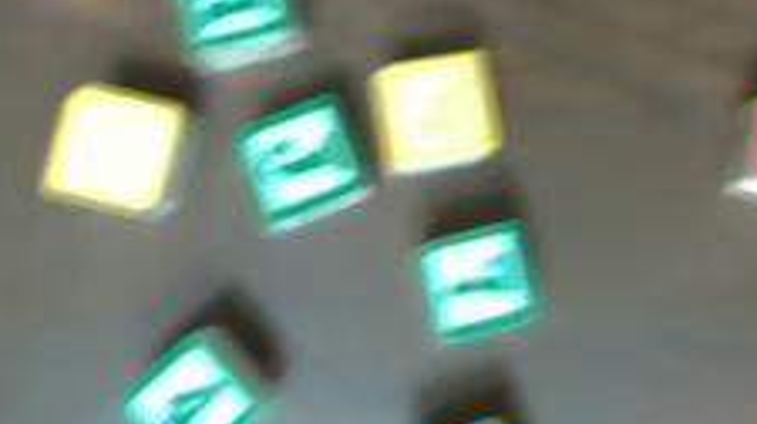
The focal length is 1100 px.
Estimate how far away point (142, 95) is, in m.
0.343
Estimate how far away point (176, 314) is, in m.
0.336
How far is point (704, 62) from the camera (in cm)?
36.3
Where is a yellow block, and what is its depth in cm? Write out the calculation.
Position in the image: (119, 129)
Edges: (56, 135), (174, 164)
Size in the image = √((174 − 56)² + (164 − 135)²) = 122 px
Real size ≈ 3.4 cm
Depth = focal length × real size ÷ size in the image = 1100 × 3.4 ÷ 122 = 30.7 cm
